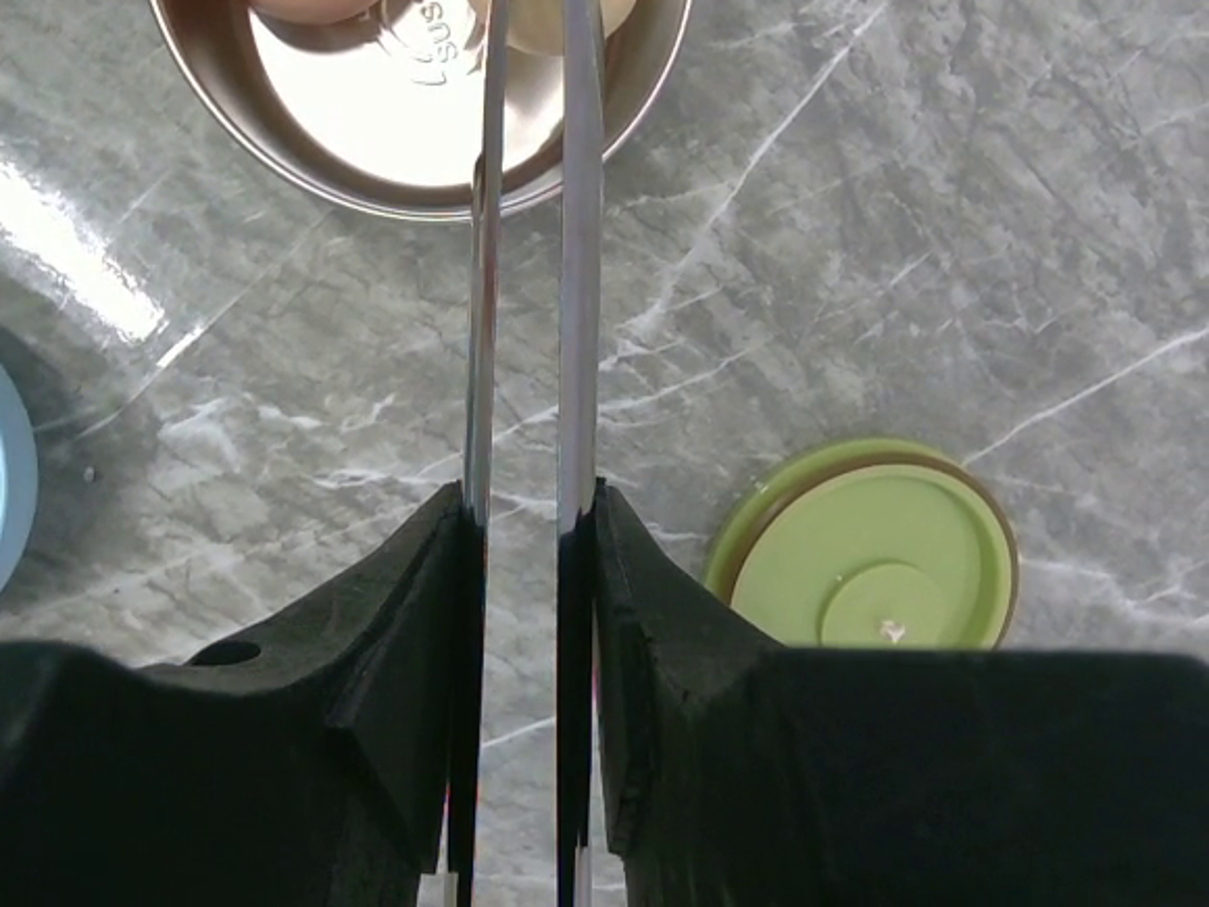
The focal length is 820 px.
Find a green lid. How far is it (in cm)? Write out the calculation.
Pixel: (868, 543)
Edges: (718, 540), (1014, 546)
Size in the image = √((1014 − 718)² + (546 − 540)²) = 296 px
True size ≈ 10.6 cm
Distance = focal length × true size / size in the image = 820 × 10.6 / 296 = 29.4 cm
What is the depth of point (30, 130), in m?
0.221
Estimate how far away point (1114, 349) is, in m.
0.290
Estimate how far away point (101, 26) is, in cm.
21.8
